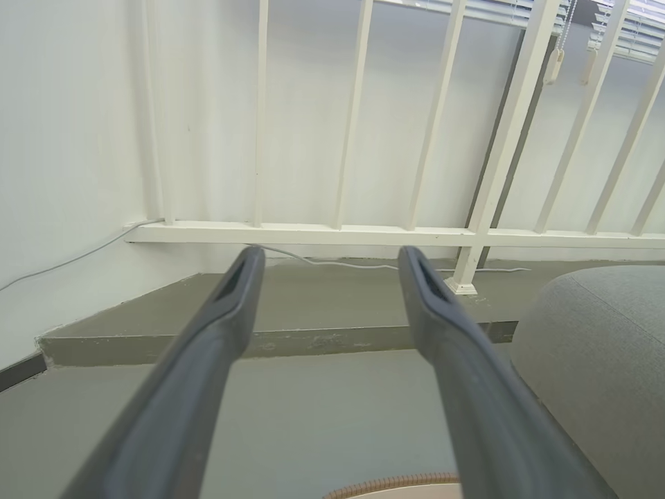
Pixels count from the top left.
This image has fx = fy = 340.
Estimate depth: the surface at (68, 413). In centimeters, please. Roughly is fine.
57

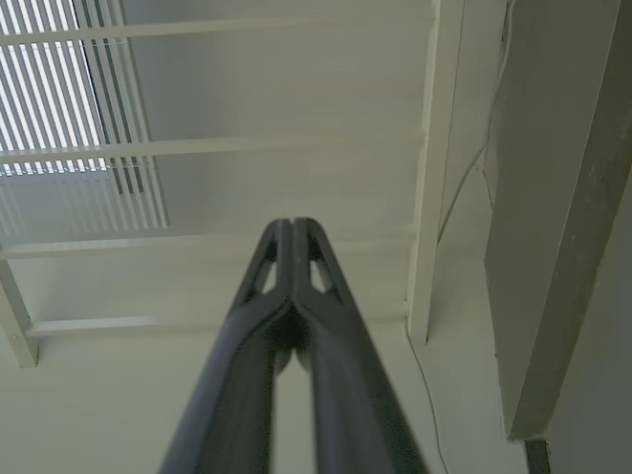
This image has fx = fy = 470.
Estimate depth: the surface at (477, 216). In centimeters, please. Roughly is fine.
105

